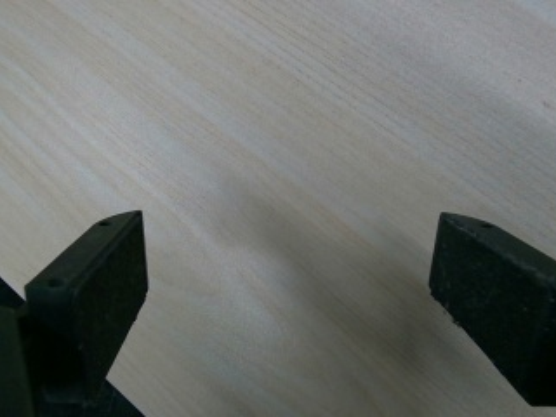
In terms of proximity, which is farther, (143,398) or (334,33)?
(143,398)

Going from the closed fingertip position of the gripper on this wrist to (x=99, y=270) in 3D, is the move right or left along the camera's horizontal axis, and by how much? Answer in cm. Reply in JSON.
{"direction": "left", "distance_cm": 3.6}

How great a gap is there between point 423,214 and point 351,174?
2.5 cm

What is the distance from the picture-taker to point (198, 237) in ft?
0.449

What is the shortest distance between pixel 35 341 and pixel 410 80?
118mm

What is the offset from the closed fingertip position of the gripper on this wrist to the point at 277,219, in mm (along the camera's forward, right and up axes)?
(18, -2, 3)

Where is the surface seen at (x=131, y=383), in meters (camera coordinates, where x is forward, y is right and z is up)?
(0.147, -0.059, -0.070)

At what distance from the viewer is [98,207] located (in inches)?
5.68

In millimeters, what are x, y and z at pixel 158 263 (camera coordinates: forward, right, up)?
(141, -45, -21)

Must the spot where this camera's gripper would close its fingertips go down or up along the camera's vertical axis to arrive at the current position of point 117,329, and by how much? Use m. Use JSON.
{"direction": "down", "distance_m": 0.019}

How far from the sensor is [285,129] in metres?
0.128

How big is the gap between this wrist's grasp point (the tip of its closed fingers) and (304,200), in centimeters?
1.9

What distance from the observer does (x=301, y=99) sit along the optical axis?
0.126 m

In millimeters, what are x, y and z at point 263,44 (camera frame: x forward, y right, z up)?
(127, -5, 55)

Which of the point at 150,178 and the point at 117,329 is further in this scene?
the point at 150,178

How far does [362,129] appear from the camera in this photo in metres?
0.123

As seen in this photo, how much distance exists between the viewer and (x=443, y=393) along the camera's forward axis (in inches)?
4.91

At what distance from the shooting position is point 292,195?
0.423 feet

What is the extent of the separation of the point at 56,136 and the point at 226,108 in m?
0.072

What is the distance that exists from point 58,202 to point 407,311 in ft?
0.452

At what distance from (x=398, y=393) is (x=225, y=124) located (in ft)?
0.356

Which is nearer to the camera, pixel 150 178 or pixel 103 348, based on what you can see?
pixel 103 348

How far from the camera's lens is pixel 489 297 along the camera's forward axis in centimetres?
7.7

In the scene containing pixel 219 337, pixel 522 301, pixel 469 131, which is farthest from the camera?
pixel 219 337

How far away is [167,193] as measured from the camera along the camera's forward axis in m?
0.138

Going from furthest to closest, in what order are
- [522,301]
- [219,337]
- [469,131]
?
[219,337] > [469,131] > [522,301]
